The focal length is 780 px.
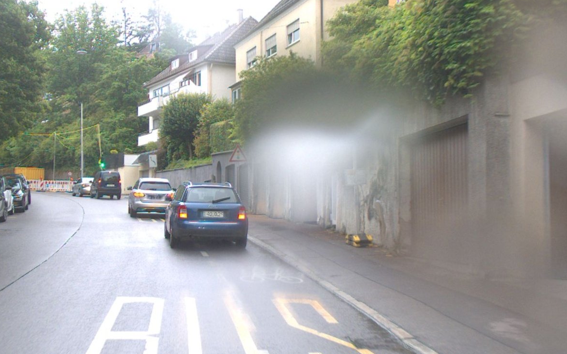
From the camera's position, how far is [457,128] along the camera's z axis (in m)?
13.7

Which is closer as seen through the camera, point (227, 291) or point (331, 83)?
point (227, 291)

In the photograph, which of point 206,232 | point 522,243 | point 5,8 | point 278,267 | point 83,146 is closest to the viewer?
point 522,243

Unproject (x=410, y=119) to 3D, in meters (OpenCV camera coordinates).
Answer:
(2.48, -1.08, 15.35)

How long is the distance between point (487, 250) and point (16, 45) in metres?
16.1

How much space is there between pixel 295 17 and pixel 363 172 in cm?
3025

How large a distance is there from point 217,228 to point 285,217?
11040 mm

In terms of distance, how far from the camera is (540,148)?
11.6 m

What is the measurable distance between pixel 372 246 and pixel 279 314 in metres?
8.37

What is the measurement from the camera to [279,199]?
28.8 meters

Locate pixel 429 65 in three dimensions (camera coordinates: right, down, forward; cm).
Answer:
(241, -175, 1297)

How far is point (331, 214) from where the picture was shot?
22.1 meters

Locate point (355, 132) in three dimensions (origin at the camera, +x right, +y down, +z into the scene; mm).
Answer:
(1614, -951, 17543)

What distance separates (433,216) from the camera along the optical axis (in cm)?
1481

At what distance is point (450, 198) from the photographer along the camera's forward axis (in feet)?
46.1

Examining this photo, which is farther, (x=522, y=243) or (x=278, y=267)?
(x=278, y=267)

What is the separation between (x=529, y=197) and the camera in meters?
11.6

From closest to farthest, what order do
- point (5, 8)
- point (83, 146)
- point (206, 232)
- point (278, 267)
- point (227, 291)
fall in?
point (227, 291)
point (278, 267)
point (206, 232)
point (5, 8)
point (83, 146)

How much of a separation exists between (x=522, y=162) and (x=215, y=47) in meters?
57.3

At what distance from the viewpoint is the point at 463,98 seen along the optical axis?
12.8m

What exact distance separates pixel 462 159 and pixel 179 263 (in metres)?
5.33

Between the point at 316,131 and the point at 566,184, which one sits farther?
the point at 316,131

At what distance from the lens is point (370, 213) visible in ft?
59.4
